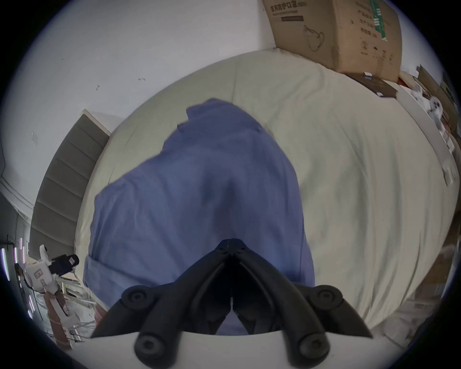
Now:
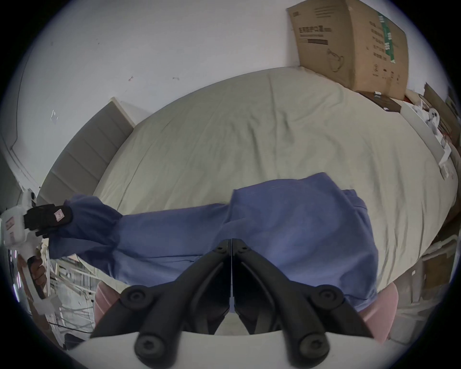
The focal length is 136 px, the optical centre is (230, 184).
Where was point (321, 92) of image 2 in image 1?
[297, 77]
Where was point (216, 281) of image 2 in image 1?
on the gripper
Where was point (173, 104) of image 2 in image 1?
[142, 107]
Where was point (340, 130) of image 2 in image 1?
[317, 132]
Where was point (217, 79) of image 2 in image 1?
[185, 73]
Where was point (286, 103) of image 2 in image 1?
[248, 98]
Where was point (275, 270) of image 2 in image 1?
on the gripper
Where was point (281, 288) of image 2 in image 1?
on the gripper
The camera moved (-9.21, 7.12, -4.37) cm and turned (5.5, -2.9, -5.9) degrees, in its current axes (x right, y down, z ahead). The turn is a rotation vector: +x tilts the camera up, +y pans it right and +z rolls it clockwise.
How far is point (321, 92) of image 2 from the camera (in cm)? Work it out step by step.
Match in image 1: (297, 77)
Lens distortion: too large to triangulate
Depth by eye ~ 34.8 cm
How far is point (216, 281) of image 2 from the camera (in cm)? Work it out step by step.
Match in image 1: it moves with the camera, so can't triangulate
Depth by eye ~ 6.5 cm
